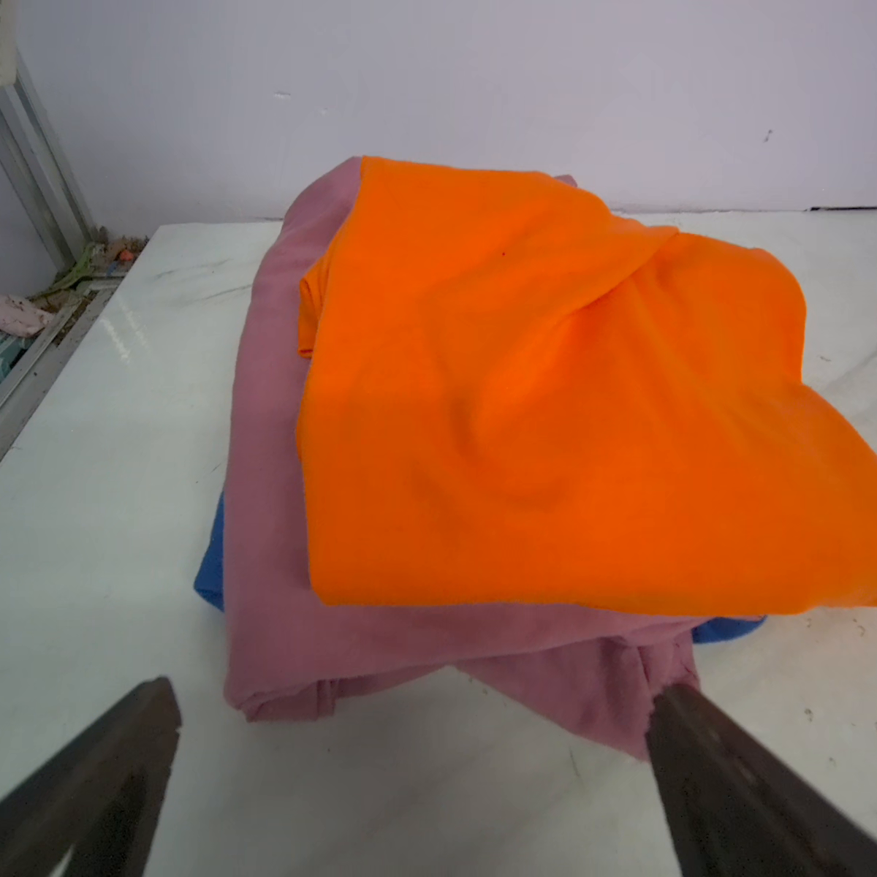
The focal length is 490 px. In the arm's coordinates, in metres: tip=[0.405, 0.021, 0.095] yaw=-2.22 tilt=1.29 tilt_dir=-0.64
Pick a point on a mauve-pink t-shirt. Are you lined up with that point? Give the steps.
Mauve-pink t-shirt: pixel (277, 608)
Spot straight below the gripper: (427, 810)
Gap right in the picture ~ -0.043 m
Gap up in the picture ~ 0.037 m
Picture right, in the arm's axes = (cos(yaw), sin(yaw)) = (cos(-2.22), sin(-2.22)) = (-0.605, -0.797)
Picture up, in the arm's axes = (-sin(yaw), cos(yaw)) = (0.797, -0.605)
Move = gap right * picture right + gap up * picture up = -0.043 * (-0.605, -0.797) + 0.037 * (0.797, -0.605) = (0.056, 0.012) m
New position = tip + move = (0.405, 0.021) + (0.056, 0.012) = (0.461, 0.033) m
Length of the move = sqrt(0.056**2 + 0.012**2) = 0.057 m
Lined up (within 0.02 m)? 0.057 >= 0.02, so no
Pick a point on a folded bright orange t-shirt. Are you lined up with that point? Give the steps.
Folded bright orange t-shirt: pixel (549, 409)
Spot straight below the gripper: (427, 810)
Gap right in the picture ~ 0.036 m
Gap up in the picture ~ 0.070 m
Picture right, in the arm's axes = (cos(yaw), sin(yaw)) = (cos(-2.22), sin(-2.22)) = (-0.605, -0.797)
Picture up, in the arm's axes = (-sin(yaw), cos(yaw)) = (0.797, -0.605)
Move = gap right * picture right + gap up * picture up = 0.036 * (-0.605, -0.797) + 0.070 * (0.797, -0.605) = (0.034, -0.071) m
New position = tip + move = (0.405, 0.021) + (0.034, -0.071) = (0.439, -0.050) m
Length of the move = sqrt(0.034**2 + (-0.071)**2) = 0.079 m
Lined up (within 0.02 m)? 0.079 >= 0.02, so no
